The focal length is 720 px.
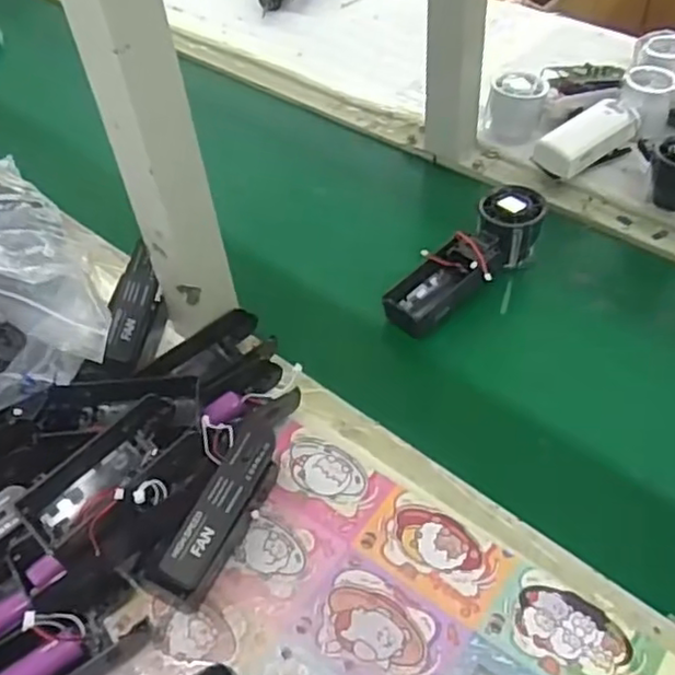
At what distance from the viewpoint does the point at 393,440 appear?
0.51 meters

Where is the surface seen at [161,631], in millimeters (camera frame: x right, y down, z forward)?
(-106, 177, 429)

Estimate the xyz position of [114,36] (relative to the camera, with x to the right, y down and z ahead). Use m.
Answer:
(-0.120, -0.161, 0.385)

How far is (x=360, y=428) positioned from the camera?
1.704ft

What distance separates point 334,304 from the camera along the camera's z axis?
0.64m

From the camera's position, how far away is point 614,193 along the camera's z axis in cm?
67.8

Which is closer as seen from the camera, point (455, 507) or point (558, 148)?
point (455, 507)

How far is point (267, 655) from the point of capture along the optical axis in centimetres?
41.4

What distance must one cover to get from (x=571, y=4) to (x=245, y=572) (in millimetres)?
942

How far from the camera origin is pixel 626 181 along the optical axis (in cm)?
68.5

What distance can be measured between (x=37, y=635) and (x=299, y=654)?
0.491ft

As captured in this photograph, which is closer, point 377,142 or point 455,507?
point 455,507

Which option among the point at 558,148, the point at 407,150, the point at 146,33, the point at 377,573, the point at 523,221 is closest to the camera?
the point at 146,33

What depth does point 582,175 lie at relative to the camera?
0.69 metres

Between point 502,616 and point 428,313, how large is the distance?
0.24m

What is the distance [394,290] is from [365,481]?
183 mm

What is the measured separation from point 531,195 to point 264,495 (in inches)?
13.61

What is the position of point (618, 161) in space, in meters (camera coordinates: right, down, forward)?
(0.275, -0.172, 0.703)

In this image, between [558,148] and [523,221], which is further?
[558,148]

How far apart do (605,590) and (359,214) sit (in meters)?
0.43

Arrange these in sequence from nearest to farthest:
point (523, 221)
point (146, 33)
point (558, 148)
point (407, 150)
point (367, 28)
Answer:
point (146, 33) → point (523, 221) → point (558, 148) → point (407, 150) → point (367, 28)

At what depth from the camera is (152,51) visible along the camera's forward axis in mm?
406

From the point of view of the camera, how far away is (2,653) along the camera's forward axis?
40.2 cm
